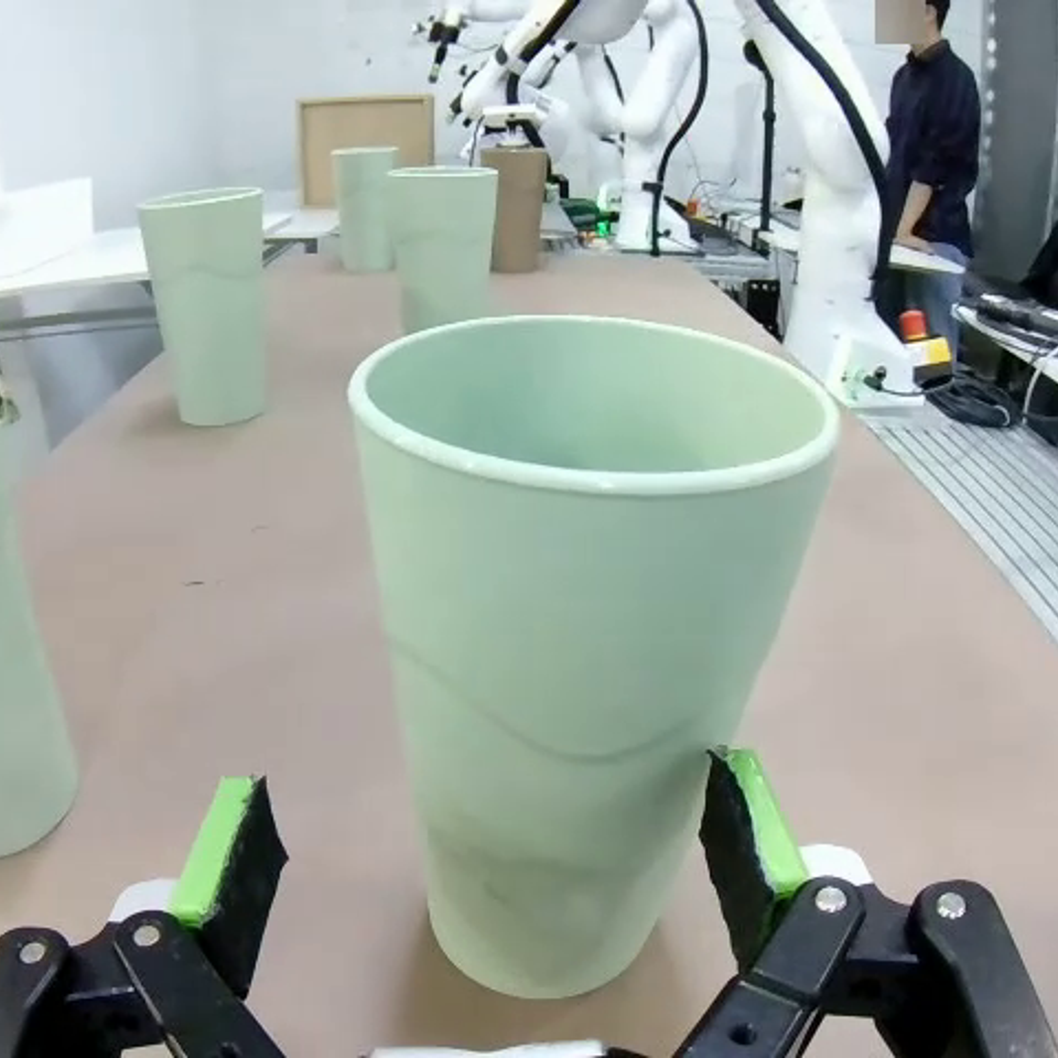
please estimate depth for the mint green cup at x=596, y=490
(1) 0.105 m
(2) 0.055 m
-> 1
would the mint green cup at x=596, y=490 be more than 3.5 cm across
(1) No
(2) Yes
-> 2
